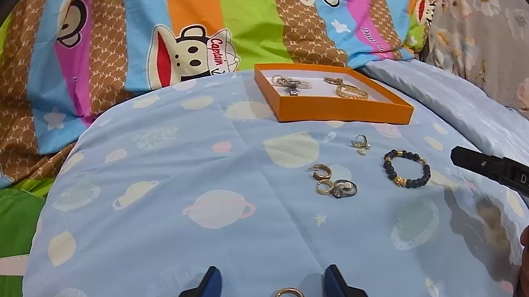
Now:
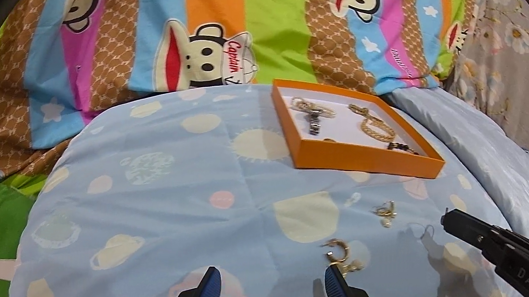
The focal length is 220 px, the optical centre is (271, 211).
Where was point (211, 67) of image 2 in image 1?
[199, 62]
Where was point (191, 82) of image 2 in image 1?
[182, 77]
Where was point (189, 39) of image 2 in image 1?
[176, 41]
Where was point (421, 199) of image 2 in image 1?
[395, 137]
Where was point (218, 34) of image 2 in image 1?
[201, 34]
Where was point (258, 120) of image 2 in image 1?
[245, 95]
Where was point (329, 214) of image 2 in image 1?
[311, 147]
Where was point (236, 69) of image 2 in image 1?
[220, 62]
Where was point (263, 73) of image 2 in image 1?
[245, 62]
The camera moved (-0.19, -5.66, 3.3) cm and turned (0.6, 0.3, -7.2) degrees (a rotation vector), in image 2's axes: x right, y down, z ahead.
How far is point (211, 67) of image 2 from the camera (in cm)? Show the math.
Match in image 1: (199, 62)
Lens distortion: too large to triangulate
Depth ≈ 34.8 cm
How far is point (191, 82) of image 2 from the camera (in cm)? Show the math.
Match in image 1: (182, 77)
Lens distortion: too large to triangulate
Depth ≈ 35.5 cm
